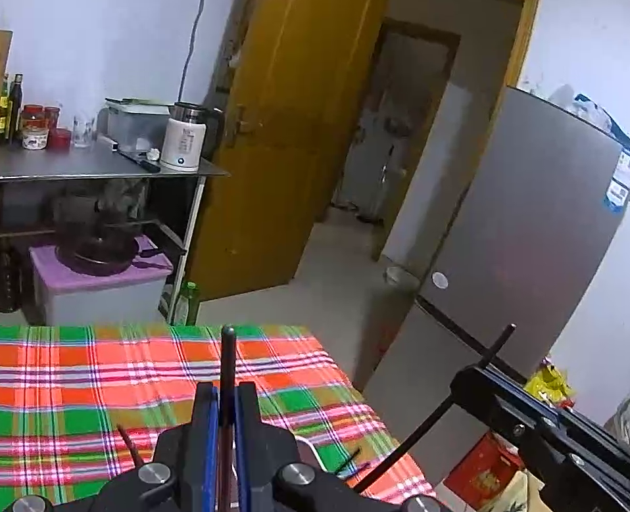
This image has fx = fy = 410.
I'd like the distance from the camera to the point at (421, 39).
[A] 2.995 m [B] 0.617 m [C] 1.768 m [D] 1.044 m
[A] 2.995 m

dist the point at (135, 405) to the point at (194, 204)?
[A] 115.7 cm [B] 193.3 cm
[A] 115.7 cm

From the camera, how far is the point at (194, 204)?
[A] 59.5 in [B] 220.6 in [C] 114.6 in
[A] 59.5 in

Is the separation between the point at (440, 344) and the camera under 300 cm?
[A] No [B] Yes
[B] Yes

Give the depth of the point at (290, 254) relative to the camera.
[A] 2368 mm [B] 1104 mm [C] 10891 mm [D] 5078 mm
[A] 2368 mm

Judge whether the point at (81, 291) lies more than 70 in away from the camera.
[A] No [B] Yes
[A] No

